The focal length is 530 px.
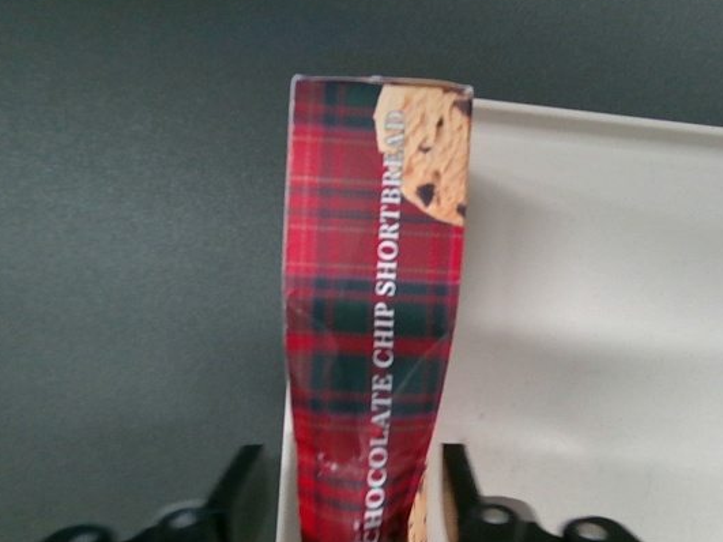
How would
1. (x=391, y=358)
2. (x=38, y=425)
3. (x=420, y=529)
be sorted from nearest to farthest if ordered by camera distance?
(x=391, y=358)
(x=420, y=529)
(x=38, y=425)

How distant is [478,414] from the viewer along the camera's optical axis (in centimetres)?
20.0

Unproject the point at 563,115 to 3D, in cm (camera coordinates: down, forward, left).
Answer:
(-6.0, 20.3, -7.8)

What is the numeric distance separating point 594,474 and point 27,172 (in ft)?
0.797

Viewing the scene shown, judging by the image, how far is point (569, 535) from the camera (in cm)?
10.0

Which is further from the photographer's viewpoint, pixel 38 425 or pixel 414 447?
pixel 38 425

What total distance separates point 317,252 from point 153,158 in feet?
0.381

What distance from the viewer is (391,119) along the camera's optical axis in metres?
0.112

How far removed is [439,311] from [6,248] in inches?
6.61

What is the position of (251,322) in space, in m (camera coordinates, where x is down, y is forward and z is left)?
(0.019, 0.200, 0.041)

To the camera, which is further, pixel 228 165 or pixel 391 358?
pixel 228 165

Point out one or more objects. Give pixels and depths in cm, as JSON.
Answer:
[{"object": "red cookie box", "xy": [372, 326], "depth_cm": 11.2}, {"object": "cream-white tray", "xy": [627, 341], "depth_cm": 20.4}]

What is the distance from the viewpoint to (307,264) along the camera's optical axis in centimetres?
11.2

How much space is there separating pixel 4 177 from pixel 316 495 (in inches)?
6.46

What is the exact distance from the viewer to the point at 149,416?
198 mm

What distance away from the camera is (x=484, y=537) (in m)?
0.102

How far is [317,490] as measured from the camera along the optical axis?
11.9 cm

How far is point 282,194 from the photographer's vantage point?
0.201 m
